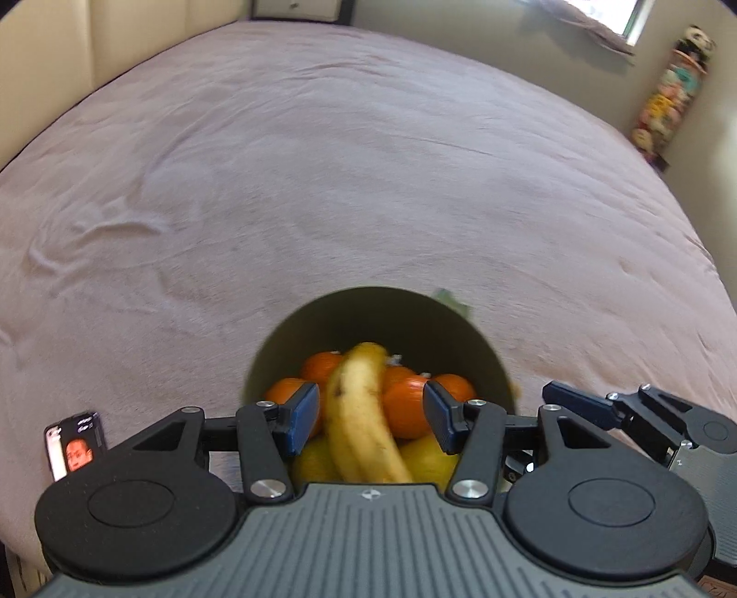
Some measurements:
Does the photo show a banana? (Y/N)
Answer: Y
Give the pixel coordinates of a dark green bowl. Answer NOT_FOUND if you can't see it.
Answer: [428, 322]
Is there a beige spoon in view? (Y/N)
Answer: N
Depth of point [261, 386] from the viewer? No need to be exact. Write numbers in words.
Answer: Twenty-two centimetres
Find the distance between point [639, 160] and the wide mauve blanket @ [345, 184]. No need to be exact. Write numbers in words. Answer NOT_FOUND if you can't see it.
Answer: One hundred twenty-nine centimetres
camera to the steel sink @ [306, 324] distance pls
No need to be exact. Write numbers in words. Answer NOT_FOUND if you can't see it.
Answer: NOT_FOUND
